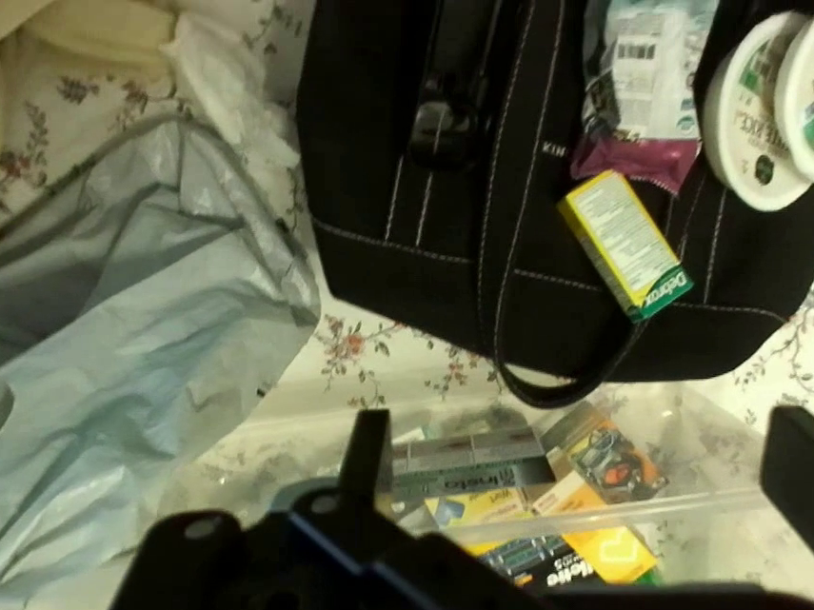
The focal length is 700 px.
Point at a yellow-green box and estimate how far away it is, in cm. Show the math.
Position in the image: (623, 248)
Endpoints: (583, 182), (665, 306)
Size in pixels = sqrt((665 - 583)^2 + (306 - 182)^2) = 149 px
Actual size ≈ 10.5 cm
Distance = focal length * actual size / size in pixels = 700 * 10.5 / 149 = 49.3 cm
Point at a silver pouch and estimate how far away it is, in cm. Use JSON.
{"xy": [656, 70], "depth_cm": 45.4}
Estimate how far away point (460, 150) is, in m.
0.494
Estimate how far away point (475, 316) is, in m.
0.515
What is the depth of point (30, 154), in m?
0.558
